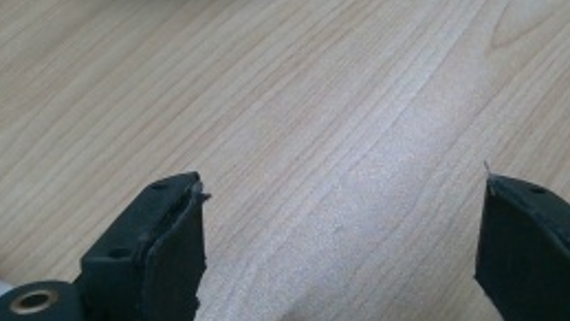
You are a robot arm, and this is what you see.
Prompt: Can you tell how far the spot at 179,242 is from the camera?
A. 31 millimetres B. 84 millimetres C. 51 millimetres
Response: B

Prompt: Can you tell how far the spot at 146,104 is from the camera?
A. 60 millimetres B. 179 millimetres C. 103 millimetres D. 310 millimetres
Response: B

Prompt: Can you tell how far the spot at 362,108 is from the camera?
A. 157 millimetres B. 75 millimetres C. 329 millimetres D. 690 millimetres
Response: A

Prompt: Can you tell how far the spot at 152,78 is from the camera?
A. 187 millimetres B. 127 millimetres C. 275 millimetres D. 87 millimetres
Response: A

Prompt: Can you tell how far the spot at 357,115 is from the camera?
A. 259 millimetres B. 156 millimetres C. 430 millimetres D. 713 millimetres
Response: B

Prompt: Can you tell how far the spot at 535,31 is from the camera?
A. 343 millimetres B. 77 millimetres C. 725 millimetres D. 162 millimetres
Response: D

